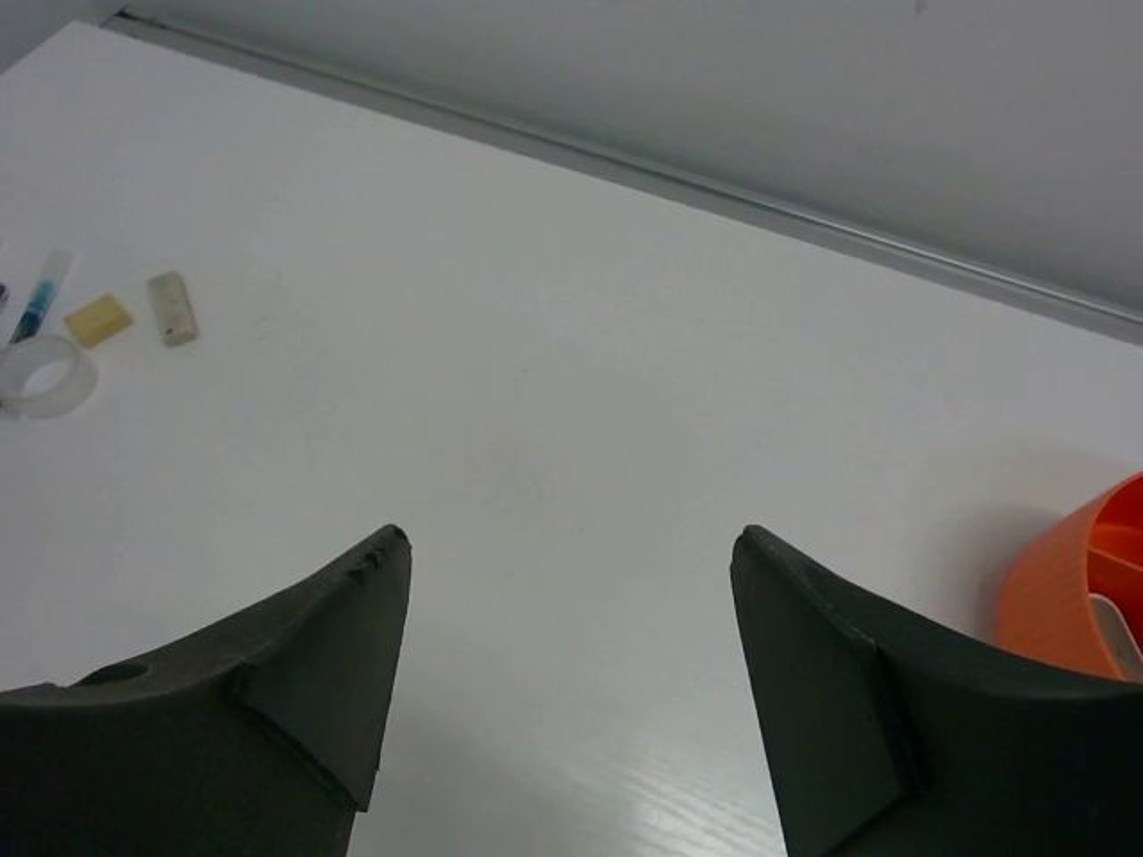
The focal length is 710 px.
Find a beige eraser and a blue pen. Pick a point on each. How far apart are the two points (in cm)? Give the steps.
Beige eraser: pixel (100, 320), depth ≈ 44.8 cm
Blue pen: pixel (58, 263), depth ≈ 48.1 cm
Difference across the image ≈ 7.0 cm
Depth difference = 48.1 - 44.8 = 3.3 cm
Total distance = sqrt(difference across the image^2 + depth difference^2) = sqrt(7.0^2 + 3.3^2) = 7.7 cm
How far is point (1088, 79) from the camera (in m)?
0.422
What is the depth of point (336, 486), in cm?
40.8
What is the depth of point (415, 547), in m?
0.391
